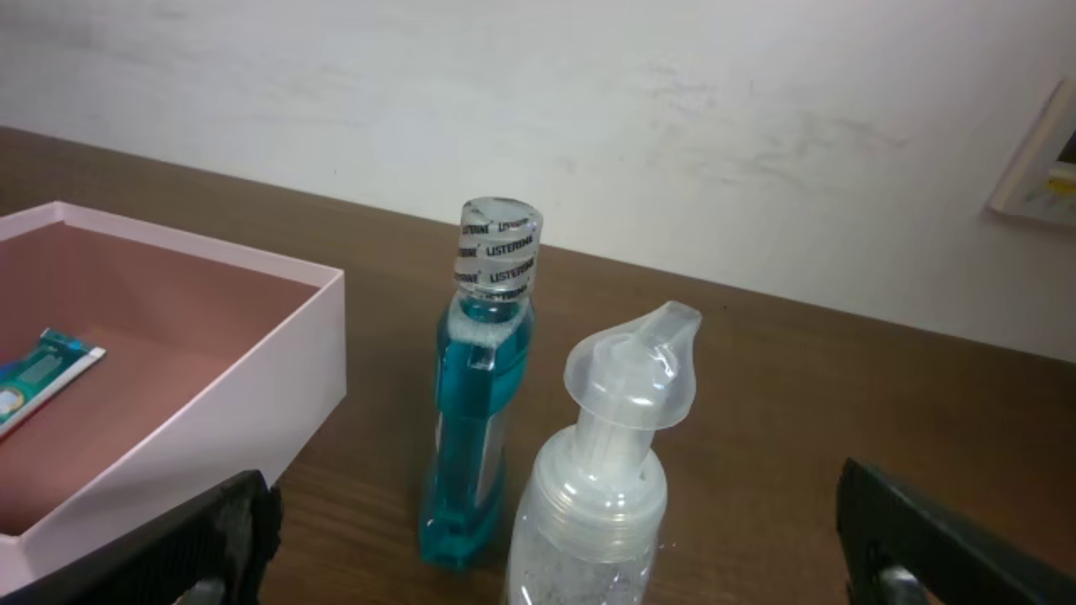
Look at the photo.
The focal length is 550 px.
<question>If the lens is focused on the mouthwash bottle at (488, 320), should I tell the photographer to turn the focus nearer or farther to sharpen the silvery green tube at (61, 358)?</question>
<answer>Farther.</answer>
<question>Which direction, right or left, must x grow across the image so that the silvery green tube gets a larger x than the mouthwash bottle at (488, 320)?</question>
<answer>Left.</answer>
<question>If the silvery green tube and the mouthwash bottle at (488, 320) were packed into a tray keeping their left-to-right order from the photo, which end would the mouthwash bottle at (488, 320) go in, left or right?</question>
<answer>Right.</answer>
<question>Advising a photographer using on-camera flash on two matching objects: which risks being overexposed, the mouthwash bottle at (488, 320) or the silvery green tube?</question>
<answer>The mouthwash bottle.</answer>
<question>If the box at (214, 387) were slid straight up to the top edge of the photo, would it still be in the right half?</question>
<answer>No.</answer>
